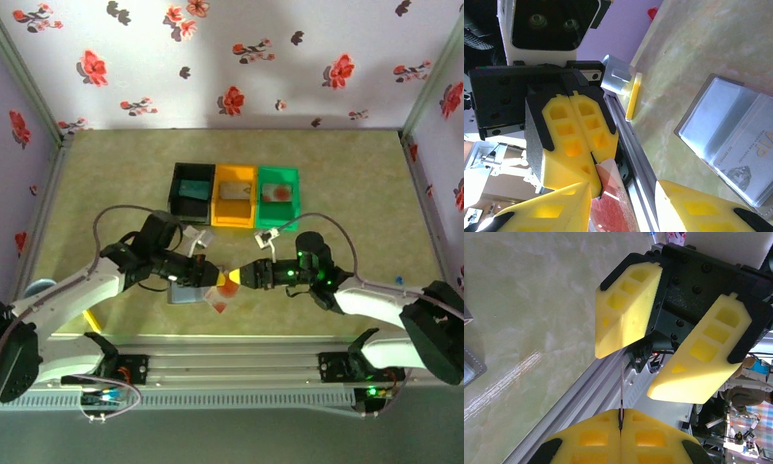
Query: Please say if the card holder seen at <734, 140> is on the left or right of the tool.
Result: right
Query: In the approach direction, what's the distance between the fingertips and the card holder seen at <734, 140>?
Result: approx. 10.2 centimeters
